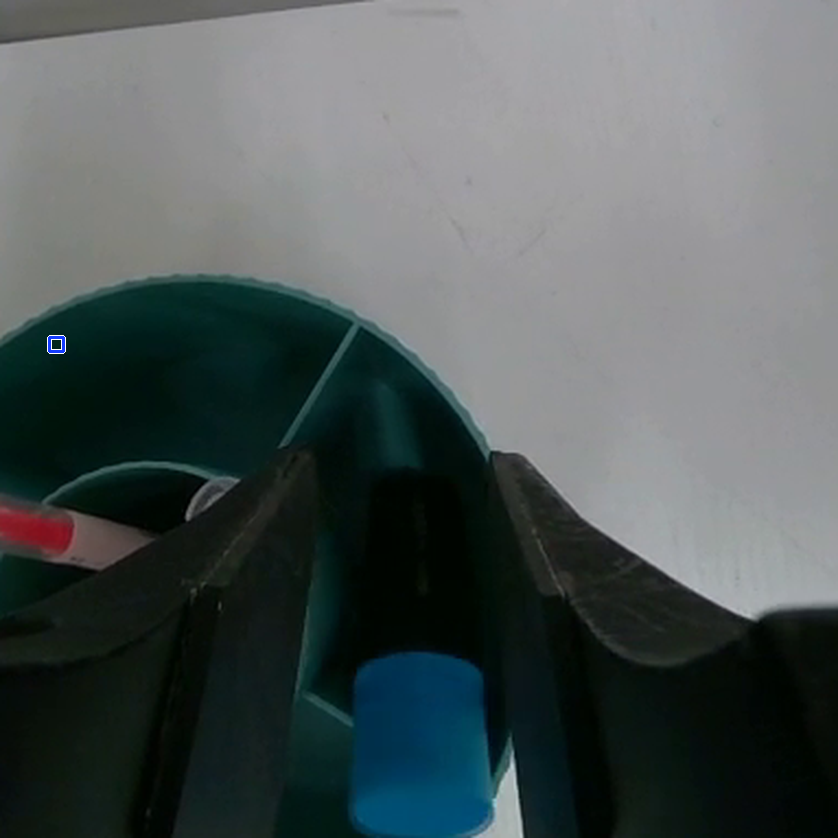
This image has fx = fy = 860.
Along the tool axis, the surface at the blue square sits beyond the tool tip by 51 mm.
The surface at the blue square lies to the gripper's left.
